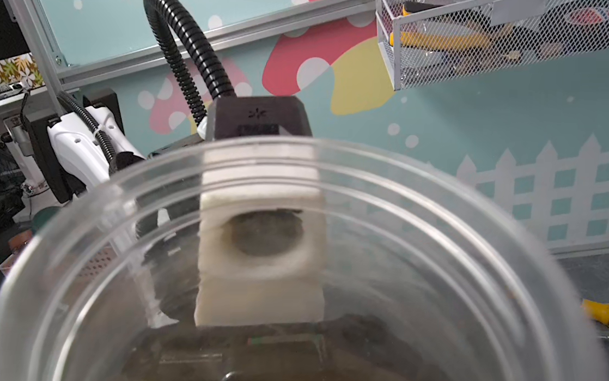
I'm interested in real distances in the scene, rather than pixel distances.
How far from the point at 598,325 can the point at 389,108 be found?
38.4 centimetres

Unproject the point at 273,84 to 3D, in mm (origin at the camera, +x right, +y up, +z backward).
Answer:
(-57, 163, -605)

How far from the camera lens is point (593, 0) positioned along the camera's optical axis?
42.9 cm

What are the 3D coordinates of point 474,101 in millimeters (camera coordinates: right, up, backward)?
(260, 130, -620)

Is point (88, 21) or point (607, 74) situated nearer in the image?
point (88, 21)

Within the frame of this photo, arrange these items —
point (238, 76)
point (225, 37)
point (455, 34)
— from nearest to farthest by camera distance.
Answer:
1. point (455, 34)
2. point (225, 37)
3. point (238, 76)

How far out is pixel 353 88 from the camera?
1.996 ft

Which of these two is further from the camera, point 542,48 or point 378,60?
point 378,60

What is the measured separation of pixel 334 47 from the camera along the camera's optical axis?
583 millimetres

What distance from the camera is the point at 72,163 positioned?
1.167 ft

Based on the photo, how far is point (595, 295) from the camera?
56.2cm

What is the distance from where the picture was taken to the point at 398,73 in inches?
17.93

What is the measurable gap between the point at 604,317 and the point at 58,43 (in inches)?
34.61

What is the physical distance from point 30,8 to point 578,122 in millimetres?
888

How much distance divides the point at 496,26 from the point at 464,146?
0.240m

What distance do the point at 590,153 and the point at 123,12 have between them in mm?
778

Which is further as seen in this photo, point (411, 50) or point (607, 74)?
point (607, 74)

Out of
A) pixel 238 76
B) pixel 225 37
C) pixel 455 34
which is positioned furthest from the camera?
pixel 238 76

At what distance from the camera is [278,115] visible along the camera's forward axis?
0.108 meters

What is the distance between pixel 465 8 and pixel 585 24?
0.137 m

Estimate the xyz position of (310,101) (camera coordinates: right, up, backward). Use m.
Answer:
(0.004, 0.137, -0.617)

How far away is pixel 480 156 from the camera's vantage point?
25.87 inches

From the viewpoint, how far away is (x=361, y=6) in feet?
1.753
